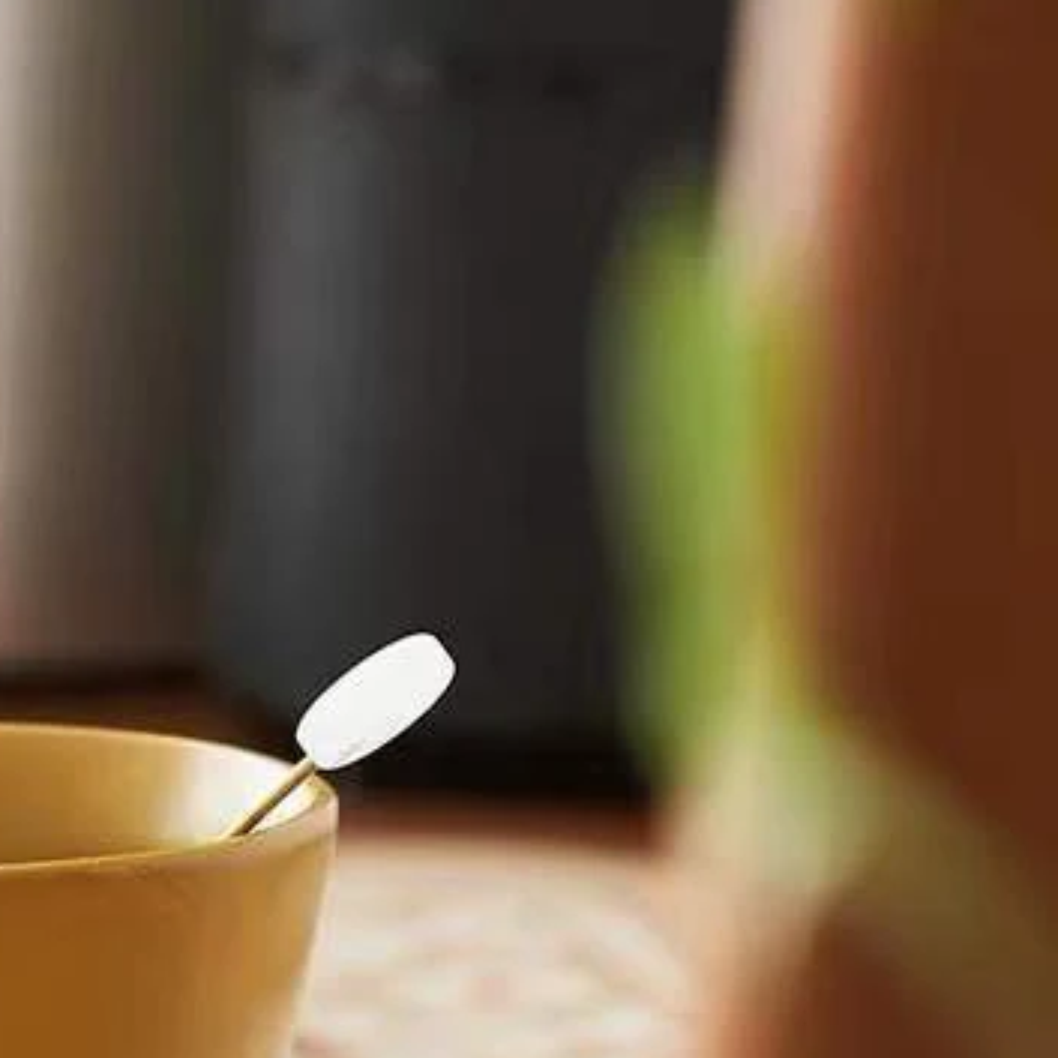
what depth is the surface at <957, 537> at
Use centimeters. 53.4 cm
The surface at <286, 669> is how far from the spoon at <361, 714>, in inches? 18.9 in
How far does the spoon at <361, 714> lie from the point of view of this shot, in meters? 0.823 m
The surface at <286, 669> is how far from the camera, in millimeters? 1304 mm
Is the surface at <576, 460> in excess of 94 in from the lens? no
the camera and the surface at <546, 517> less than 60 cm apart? no
